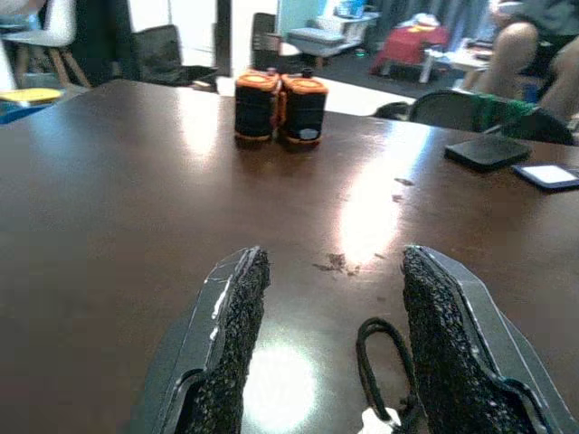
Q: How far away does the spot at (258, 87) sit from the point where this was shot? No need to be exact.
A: About 516mm
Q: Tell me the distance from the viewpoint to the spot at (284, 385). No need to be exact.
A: About 232mm
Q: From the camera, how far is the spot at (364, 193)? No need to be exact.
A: About 455mm
